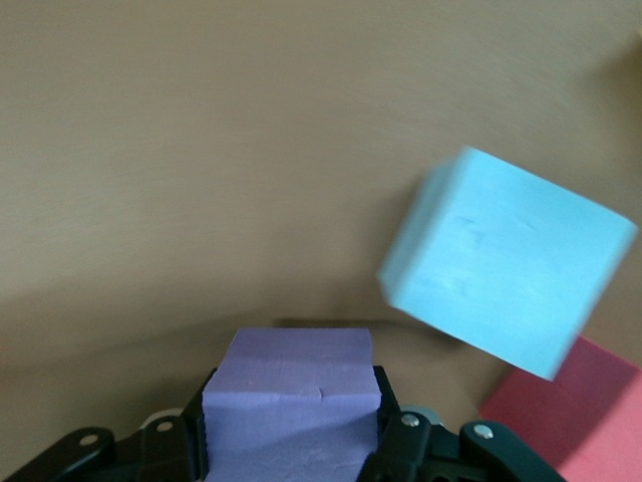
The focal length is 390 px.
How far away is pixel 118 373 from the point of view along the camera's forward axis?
20.5cm

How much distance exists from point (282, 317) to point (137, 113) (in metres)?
0.125

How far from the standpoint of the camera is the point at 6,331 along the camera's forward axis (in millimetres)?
207

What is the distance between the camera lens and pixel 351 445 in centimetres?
12.2

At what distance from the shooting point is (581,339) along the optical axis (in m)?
0.162

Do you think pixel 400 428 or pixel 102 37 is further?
pixel 102 37

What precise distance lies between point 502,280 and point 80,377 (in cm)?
21.4

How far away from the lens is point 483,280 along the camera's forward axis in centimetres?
13.0

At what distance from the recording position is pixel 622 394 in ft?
0.431

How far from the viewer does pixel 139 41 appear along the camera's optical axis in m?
0.189

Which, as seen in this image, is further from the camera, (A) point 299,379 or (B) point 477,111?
(B) point 477,111

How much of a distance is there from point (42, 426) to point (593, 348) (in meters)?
0.274

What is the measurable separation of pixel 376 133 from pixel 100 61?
0.463 ft

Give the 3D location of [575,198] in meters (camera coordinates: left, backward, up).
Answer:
(-0.083, -0.126, 0.014)

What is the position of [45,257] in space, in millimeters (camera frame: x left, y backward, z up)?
(146, -202, -8)

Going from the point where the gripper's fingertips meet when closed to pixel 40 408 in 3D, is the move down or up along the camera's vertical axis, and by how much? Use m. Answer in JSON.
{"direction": "down", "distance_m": 0.031}

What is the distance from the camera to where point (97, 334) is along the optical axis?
20.4 cm

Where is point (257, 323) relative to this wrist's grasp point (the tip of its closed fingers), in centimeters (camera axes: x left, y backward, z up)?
(2.3, -3.3, 1.9)

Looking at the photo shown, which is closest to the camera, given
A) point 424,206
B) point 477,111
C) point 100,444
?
point 100,444

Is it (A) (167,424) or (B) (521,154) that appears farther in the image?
(B) (521,154)

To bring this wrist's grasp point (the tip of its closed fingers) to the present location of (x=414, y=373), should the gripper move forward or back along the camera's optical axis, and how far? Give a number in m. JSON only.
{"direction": "forward", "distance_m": 0.030}

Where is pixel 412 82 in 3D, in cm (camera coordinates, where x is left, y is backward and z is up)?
(-4.2, -18.2, 7.5)

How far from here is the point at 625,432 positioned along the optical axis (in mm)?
131

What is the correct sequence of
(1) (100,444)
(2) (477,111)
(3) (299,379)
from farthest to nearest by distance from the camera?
(2) (477,111), (3) (299,379), (1) (100,444)

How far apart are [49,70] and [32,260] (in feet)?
0.320

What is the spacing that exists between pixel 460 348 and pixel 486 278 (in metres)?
0.075

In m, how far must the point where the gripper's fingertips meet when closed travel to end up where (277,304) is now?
0.044
